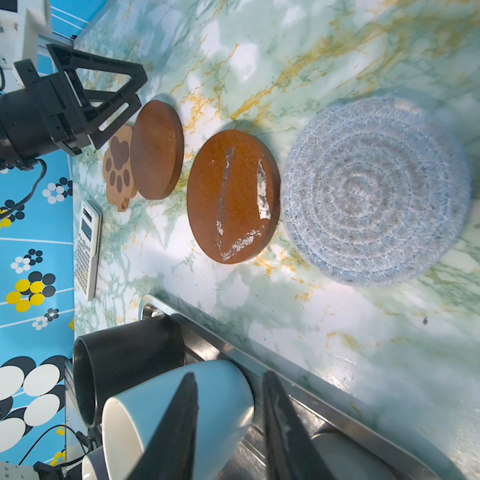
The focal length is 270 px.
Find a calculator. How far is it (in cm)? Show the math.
Position in the image: (87, 239)
Opposite edges: (83, 293), (91, 203)
Size in pixels = √((91 − 83)² + (293 − 203)²) = 90 px
True size ≈ 17.2 cm
Distance from the camera = focal length × true size ÷ size in pixels = 270 × 17.2 ÷ 90 = 51.6 cm
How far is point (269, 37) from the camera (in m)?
0.21
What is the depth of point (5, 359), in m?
0.63
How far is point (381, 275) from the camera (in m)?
0.15
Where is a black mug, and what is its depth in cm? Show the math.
Position in the image: (127, 354)
Opposite edges: (74, 384), (185, 355)
Size in pixels = √((185 − 74)² + (384 − 355)²) = 115 px
True size ≈ 12.5 cm
Distance from the camera = focal length × true size ÷ size in pixels = 270 × 12.5 ÷ 115 = 29.3 cm
